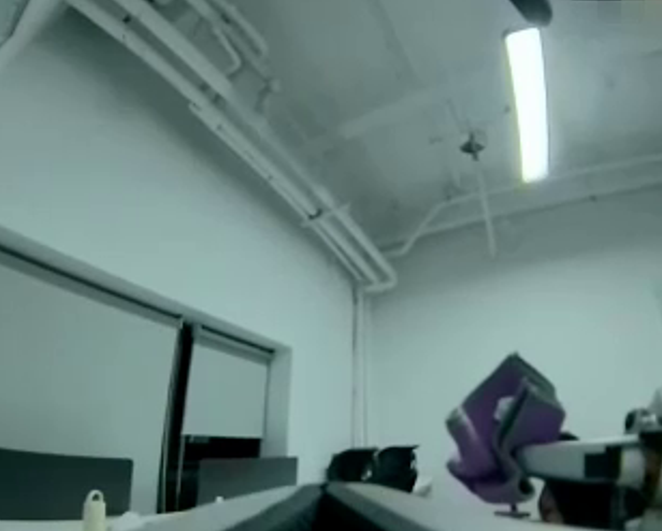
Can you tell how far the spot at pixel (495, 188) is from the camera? 3.07 m
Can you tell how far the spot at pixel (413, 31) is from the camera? 2.13 m
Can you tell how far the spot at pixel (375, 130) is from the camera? 2.82 m
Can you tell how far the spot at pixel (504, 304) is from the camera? 2.98 m
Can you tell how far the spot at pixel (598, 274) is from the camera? 2.65 m
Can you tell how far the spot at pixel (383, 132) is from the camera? 2.84 m
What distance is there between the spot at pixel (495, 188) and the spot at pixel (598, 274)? 1.29 m
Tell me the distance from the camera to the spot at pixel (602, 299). 2.53 m
